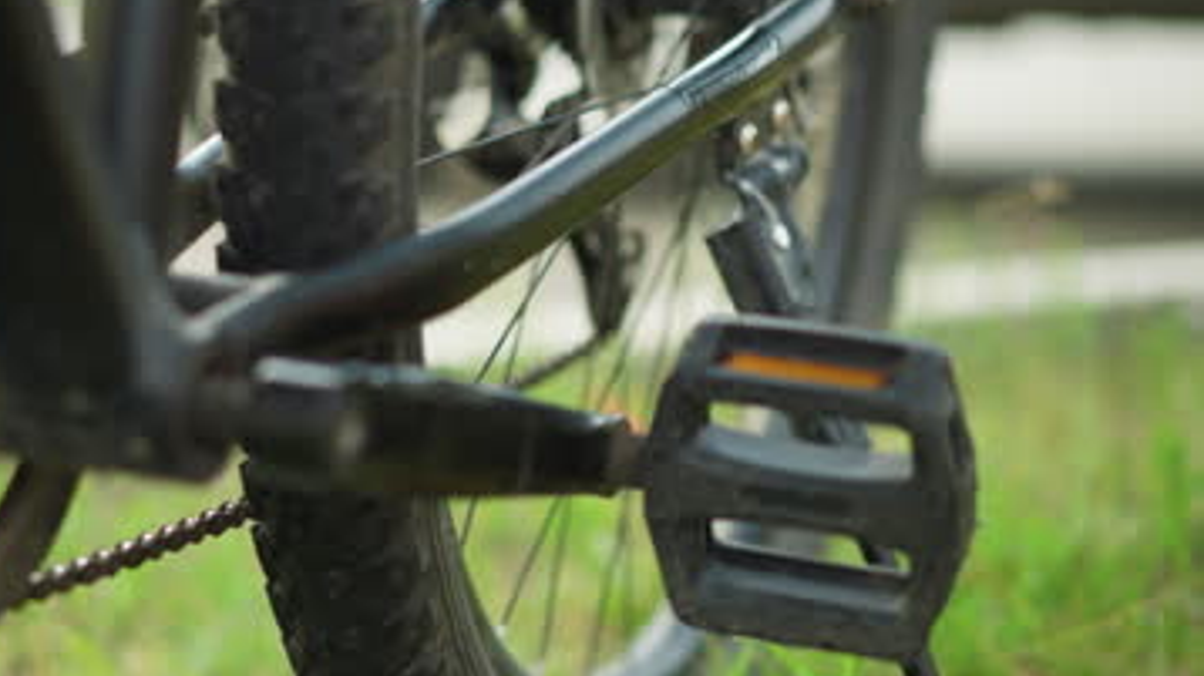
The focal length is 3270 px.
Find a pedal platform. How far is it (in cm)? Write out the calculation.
Position in the image: (812, 485)
Endpoints: (697, 327), (923, 647)
Apparent span = sqrt((923 - 697)^2 + (647 - 327)^2) = 392 px
Real span ≈ 12.2 cm
Depth = focal length * real span / apparent span = 3270 * 12.2 / 392 = 101.8 cm
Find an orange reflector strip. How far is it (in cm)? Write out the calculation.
Position in the image: (805, 371)
Endpoints: (724, 361), (886, 381)
Apparent span = sqrt((886 - 724)^2 + (381 - 361)^2) = 163 px
Real span ≈ 5.0 cm
Depth = focal length * real span / apparent span = 3270 * 5.0 / 163 = 100.3 cm
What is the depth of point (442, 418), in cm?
93.0
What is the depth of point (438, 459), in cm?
93.1
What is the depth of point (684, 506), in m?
1.030
